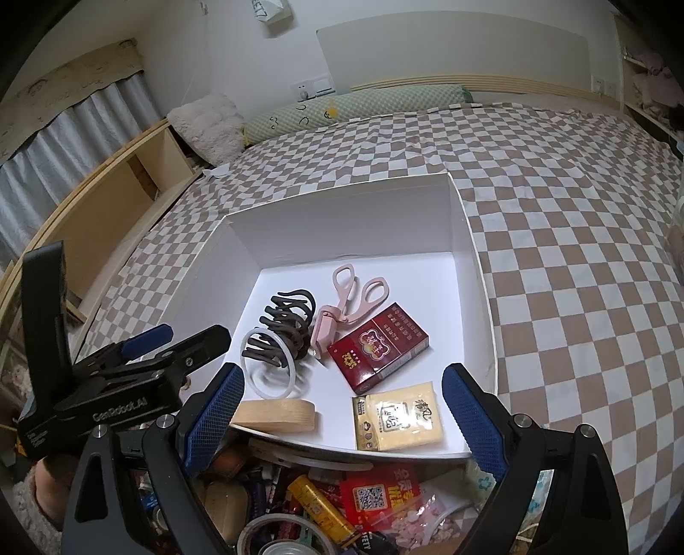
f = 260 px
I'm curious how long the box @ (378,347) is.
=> Approximately 86 mm.
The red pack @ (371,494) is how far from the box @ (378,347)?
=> I get 138 mm.
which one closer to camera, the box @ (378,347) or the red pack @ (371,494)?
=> Closer: the red pack
